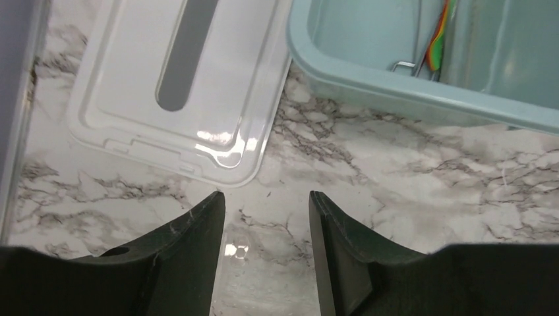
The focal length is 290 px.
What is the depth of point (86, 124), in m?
0.301
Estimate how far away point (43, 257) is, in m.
0.038
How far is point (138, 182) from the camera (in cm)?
31.2
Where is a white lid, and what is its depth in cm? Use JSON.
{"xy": [202, 139], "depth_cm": 29.9}
